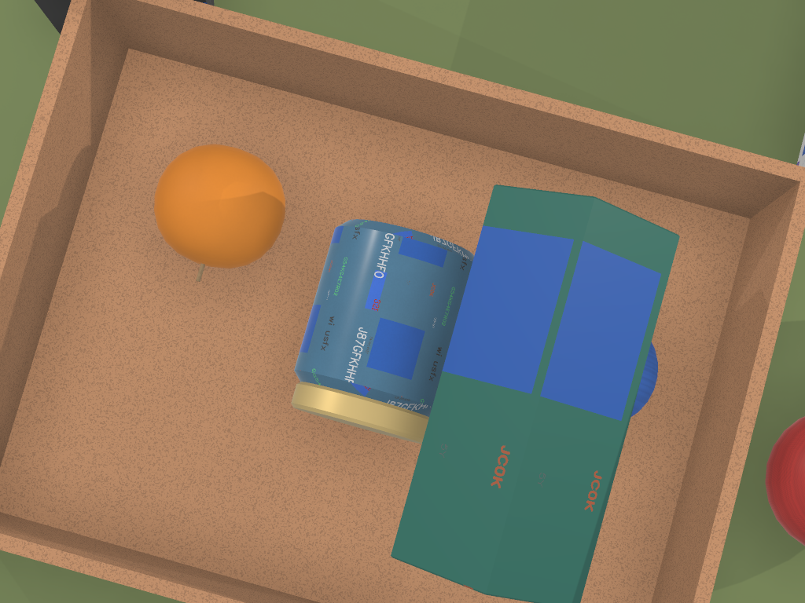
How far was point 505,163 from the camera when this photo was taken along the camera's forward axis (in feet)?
3.067

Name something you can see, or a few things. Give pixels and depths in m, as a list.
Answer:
- jar (380,327): 0.837 m

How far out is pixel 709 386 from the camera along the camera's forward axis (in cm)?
91.2

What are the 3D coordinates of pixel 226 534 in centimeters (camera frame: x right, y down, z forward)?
(-10.2, 13.5, 91.0)

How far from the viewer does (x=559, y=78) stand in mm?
944

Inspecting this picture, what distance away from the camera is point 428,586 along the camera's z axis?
0.907 metres

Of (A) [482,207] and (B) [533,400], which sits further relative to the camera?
(A) [482,207]

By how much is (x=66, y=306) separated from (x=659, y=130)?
0.360m

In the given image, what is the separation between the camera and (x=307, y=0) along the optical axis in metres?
0.949

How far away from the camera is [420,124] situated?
3.042 ft

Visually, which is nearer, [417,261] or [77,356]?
[417,261]

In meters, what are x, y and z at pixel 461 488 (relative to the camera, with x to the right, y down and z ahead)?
(0.030, 0.095, 0.795)

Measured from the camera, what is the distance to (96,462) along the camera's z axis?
914 mm

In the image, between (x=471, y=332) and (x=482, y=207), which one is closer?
(x=471, y=332)

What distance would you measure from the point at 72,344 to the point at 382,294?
20.2 centimetres

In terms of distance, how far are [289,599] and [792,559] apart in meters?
0.292

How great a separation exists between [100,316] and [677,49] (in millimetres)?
380

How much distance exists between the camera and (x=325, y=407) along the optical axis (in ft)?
2.758
